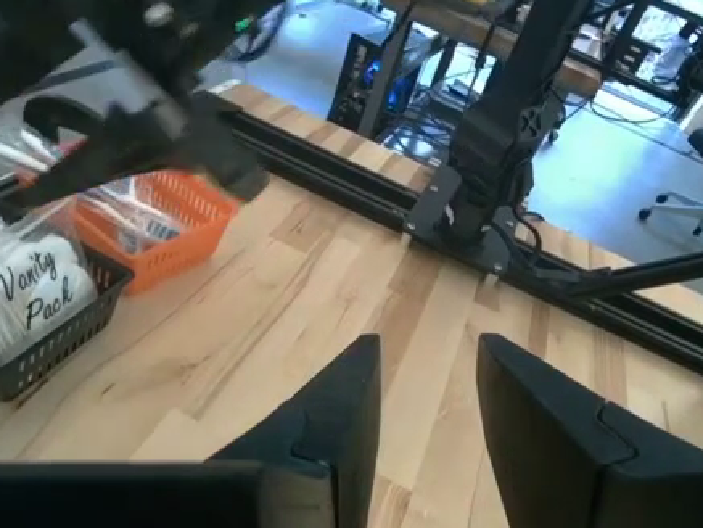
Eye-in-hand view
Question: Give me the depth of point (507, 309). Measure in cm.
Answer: 56.0

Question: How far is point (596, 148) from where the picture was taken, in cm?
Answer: 361.7

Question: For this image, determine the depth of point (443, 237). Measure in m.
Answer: 0.594

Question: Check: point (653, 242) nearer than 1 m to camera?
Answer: nope

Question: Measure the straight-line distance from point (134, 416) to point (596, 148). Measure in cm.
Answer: 388.6

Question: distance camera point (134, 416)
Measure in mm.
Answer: 362

